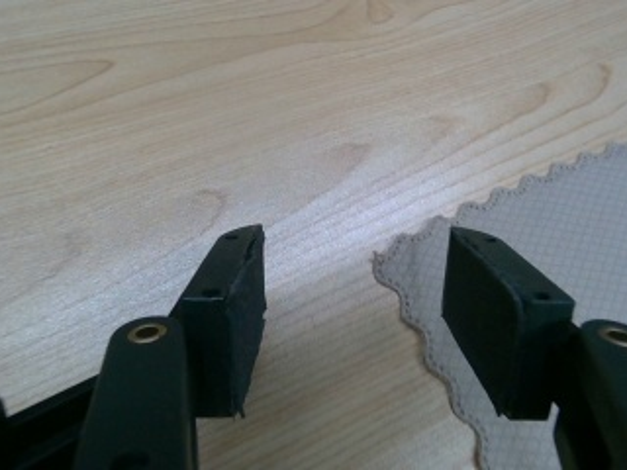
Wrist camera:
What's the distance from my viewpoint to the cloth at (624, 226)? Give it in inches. 5.7 in
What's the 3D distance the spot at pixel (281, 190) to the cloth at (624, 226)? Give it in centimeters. 11.8 cm
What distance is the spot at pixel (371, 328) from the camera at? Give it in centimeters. 12.0 cm
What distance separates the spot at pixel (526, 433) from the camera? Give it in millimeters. 113 mm
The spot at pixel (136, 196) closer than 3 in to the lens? nope
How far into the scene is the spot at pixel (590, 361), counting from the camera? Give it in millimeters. 61 mm
